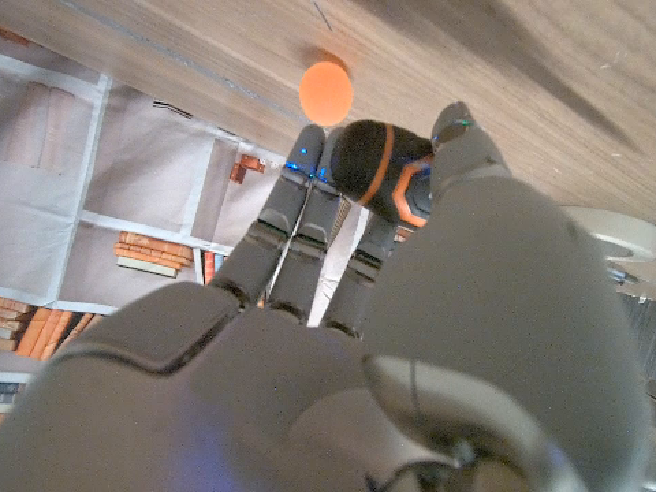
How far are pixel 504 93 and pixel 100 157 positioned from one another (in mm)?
642

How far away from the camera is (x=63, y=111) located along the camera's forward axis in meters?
0.55

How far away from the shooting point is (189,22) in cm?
26.2

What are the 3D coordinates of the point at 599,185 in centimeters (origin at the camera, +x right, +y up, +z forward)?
(23.3, 4.8, 24.5)

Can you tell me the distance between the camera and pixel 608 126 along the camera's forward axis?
0.17 meters

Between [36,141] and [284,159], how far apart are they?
0.41 meters

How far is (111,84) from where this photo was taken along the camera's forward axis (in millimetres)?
561

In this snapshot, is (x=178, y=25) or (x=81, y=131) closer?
(x=178, y=25)

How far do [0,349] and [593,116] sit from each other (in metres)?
0.88

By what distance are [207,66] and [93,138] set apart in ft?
1.20

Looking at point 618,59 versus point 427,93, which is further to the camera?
point 427,93

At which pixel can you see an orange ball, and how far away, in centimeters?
(325, 88), 23.0 centimeters

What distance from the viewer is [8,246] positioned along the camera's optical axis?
1.853 ft

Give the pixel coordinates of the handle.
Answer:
[377,164]

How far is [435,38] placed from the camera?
168 mm

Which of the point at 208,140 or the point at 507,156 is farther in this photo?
the point at 208,140

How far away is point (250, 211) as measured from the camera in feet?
2.08

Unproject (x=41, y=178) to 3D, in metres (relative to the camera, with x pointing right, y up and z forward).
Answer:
(-0.486, 0.106, 0.560)

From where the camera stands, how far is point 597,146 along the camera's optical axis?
0.20 meters
